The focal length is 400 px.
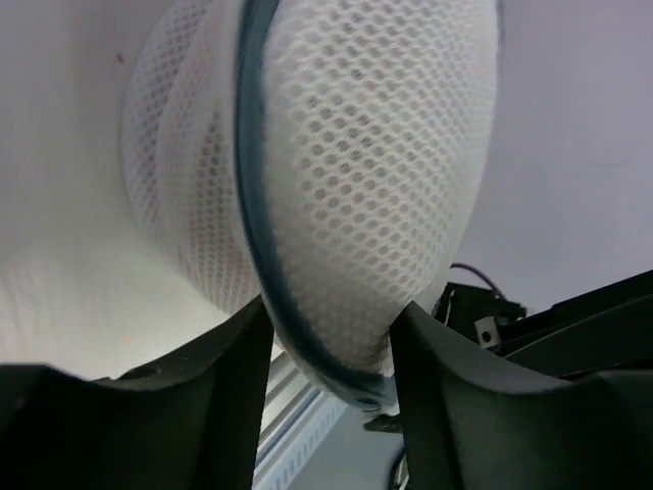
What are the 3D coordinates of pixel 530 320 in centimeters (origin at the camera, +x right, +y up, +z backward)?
(10.1, -3.7, -20.2)

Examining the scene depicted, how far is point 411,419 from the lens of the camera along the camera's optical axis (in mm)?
103

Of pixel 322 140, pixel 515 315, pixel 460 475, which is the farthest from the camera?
pixel 515 315

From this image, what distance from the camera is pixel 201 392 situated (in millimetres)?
70

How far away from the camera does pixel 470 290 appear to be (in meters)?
0.450

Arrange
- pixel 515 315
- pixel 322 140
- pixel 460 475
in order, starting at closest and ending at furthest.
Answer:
pixel 460 475
pixel 322 140
pixel 515 315

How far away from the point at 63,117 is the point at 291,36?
0.104m

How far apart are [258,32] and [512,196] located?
0.682 metres

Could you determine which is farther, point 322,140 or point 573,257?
point 573,257

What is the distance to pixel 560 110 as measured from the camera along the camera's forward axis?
0.617 meters

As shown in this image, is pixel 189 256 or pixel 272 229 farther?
pixel 189 256

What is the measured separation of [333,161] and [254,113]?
0.023 metres

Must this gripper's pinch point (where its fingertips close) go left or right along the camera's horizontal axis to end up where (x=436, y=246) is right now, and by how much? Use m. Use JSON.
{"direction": "right", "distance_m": 0.034}

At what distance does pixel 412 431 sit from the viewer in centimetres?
10.2

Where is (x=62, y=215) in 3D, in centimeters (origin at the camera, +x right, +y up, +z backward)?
(-10.5, 1.2, -15.4)

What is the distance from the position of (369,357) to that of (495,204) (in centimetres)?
65.5

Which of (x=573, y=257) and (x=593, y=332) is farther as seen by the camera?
(x=573, y=257)

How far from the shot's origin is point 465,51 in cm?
12.2

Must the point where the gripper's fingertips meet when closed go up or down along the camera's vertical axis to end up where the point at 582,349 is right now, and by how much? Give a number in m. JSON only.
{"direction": "down", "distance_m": 0.021}

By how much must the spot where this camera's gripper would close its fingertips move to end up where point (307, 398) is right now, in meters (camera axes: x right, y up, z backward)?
(-0.021, -0.122, -0.221)

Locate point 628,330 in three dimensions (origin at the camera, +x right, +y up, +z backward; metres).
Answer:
(0.110, -0.031, -0.147)

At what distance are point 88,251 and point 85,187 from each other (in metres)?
0.027

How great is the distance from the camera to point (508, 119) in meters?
0.655

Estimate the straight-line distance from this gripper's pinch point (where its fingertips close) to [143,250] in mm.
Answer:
98

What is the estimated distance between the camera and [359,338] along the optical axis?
0.122m

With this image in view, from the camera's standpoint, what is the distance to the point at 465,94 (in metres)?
0.124

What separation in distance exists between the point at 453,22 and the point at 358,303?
88 mm
